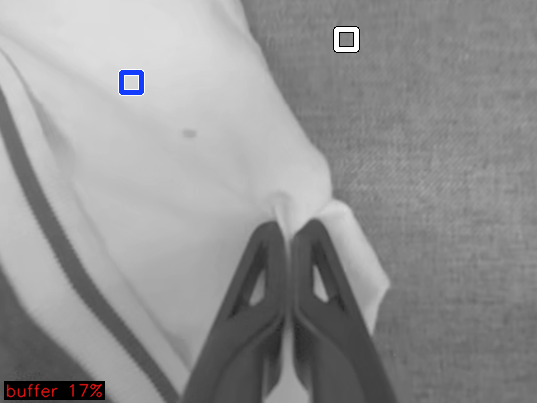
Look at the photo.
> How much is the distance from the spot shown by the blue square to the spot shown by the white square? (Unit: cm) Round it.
About 5 cm, straight-line.
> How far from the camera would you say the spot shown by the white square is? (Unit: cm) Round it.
12 cm, roughly.
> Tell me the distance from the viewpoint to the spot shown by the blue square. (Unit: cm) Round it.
Somewhere near 11 cm.
